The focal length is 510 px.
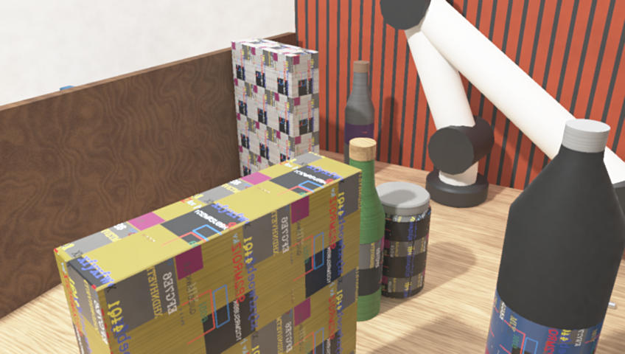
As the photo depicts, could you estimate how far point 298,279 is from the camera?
0.394 meters

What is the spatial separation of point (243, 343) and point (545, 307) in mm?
237

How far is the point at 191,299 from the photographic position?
32.0cm

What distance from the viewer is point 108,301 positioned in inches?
10.93

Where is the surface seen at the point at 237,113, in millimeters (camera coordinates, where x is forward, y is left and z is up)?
(987, 144, 122)

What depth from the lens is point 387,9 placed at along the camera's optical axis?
2.901 feet

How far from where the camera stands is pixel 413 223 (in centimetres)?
63.6

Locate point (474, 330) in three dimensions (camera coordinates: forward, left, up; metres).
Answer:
(0.632, -0.200, -0.190)

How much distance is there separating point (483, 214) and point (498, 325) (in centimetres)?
47.6

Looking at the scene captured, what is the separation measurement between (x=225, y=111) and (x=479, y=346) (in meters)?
0.608

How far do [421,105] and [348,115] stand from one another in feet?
0.569

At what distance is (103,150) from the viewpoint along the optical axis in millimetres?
745

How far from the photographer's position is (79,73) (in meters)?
2.439

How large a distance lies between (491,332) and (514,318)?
0.147ft

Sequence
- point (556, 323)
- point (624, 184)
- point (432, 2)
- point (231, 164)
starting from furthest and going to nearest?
point (231, 164) > point (432, 2) > point (624, 184) > point (556, 323)

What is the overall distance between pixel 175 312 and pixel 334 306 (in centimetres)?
16.7

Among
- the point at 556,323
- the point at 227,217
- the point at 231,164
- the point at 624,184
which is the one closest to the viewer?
the point at 227,217

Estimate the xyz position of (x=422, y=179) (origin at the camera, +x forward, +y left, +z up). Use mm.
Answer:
(1038, -224, -5)

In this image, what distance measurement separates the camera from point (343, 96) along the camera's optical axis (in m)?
1.155

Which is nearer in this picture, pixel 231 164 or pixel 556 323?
pixel 556 323

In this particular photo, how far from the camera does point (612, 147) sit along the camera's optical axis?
91.6cm

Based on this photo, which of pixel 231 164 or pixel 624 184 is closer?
pixel 624 184
